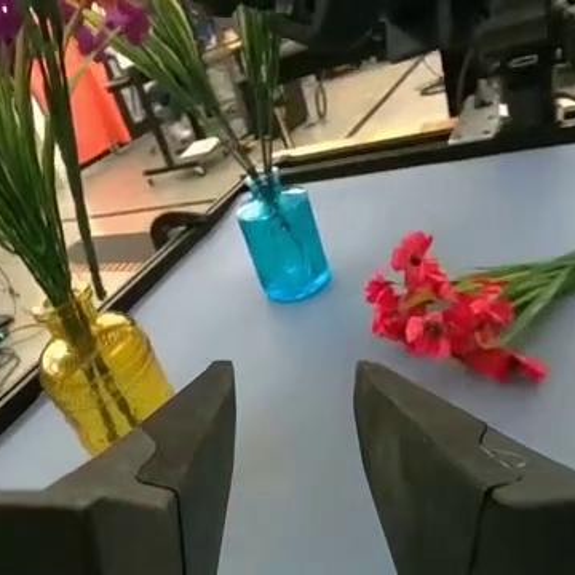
[request] real length of the blue vase at (273, 210)? Measure in inches.
[reply] My estimate is 4.3 in.
[request] In the real world, how wide is the blue vase at (273, 210)? Measure in inches.
[reply] I'd put it at 2.3 in.
[request] Estimate depth: the yellow vase at (107, 388). Measure in inches.
[reply] Around 11.1 in.
